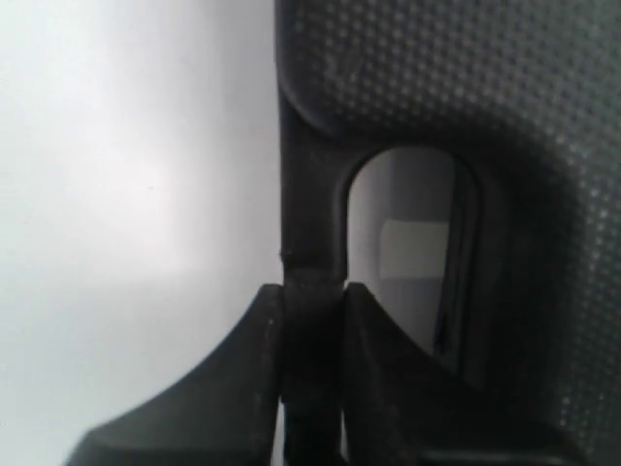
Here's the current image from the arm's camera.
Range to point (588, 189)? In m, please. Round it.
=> 0.09 m
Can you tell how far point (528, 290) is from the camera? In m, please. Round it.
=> 0.10 m
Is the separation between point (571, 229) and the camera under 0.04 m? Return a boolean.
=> false
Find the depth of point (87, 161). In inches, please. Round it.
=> 5 in
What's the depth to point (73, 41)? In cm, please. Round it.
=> 13 cm
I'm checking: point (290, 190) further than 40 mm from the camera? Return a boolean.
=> true
